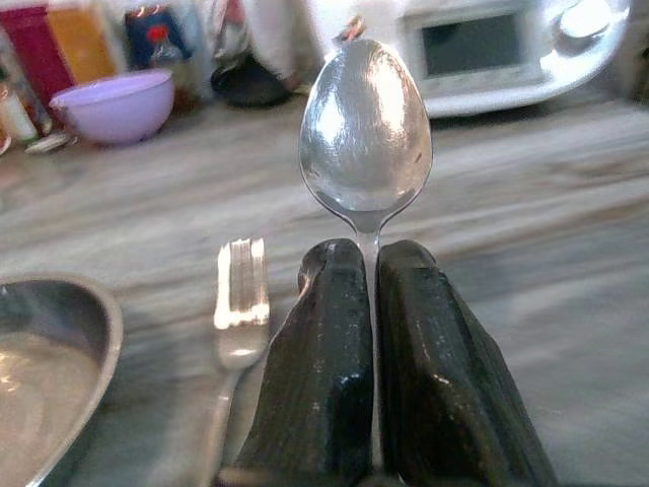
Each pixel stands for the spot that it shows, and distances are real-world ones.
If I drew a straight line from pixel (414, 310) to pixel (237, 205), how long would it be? 25.4 centimeters.
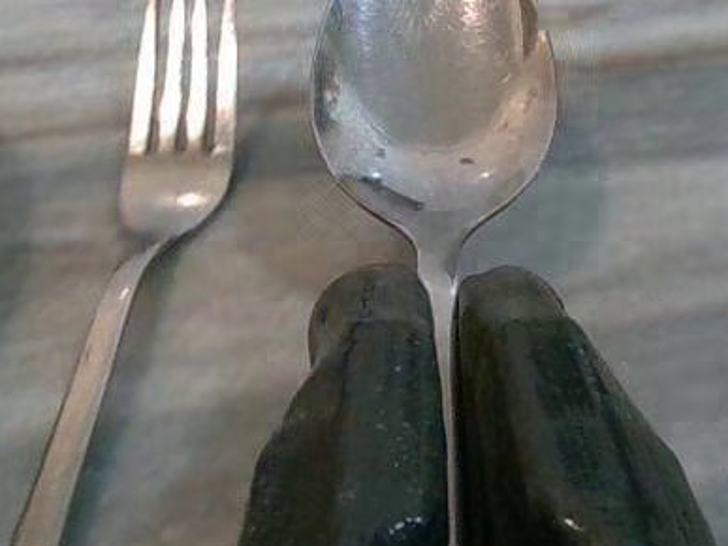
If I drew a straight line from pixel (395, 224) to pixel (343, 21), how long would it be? 3.6 centimeters.
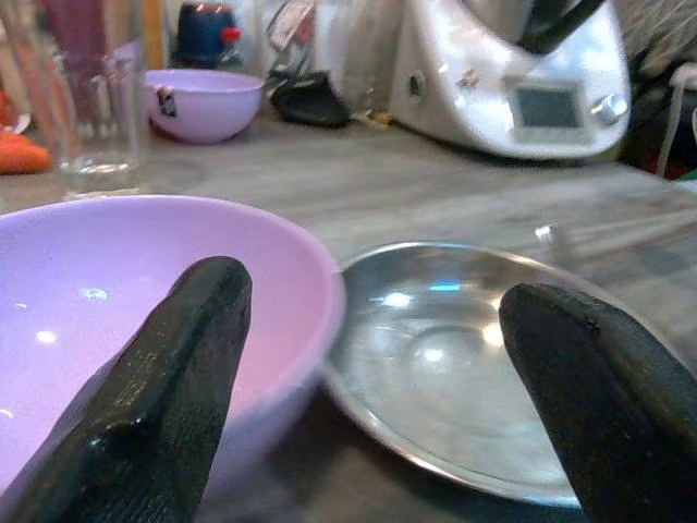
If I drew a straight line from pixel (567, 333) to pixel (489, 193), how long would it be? 37.7 centimeters.
